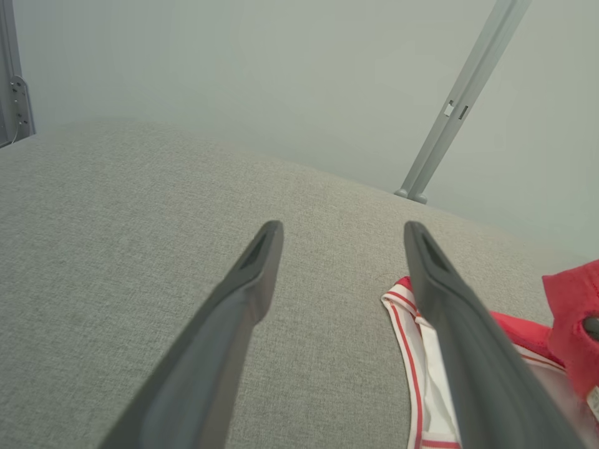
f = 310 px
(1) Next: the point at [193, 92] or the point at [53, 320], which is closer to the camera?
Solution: point at [53, 320]
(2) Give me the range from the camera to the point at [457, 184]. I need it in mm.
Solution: 783
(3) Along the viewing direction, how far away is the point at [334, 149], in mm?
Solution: 756
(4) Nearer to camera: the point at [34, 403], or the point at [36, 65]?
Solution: point at [34, 403]
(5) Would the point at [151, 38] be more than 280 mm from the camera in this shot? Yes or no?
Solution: yes
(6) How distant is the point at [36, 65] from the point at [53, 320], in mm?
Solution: 764
